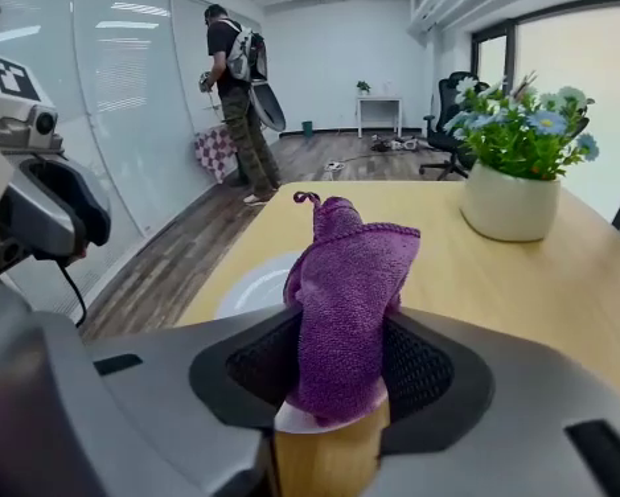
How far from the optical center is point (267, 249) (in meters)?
0.24

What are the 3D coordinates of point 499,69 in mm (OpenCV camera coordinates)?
(2123, -1990, 1080)

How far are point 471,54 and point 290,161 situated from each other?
3.15 metres

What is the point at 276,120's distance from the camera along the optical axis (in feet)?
4.61

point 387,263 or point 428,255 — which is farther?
point 428,255

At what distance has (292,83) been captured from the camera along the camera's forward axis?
10.738 feet

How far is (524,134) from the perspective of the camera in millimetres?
102

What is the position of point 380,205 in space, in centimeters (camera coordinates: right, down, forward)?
(10.0, -6.0, 26.9)

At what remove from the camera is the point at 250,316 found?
0.09m

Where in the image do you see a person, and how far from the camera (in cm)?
(237, 103), 124.4 cm

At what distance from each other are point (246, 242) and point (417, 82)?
434.0 centimetres

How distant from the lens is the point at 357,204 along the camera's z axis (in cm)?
28.3

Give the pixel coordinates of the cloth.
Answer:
[343,302]

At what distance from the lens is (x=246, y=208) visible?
1860mm

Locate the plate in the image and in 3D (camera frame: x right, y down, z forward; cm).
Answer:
(251, 282), at (-5.5, 3.2, 19.1)

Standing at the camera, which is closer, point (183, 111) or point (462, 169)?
point (462, 169)

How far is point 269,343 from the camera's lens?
3.08 inches

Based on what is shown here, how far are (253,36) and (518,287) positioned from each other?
1881mm

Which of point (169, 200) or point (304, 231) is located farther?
point (169, 200)

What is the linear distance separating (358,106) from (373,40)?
1.36 meters
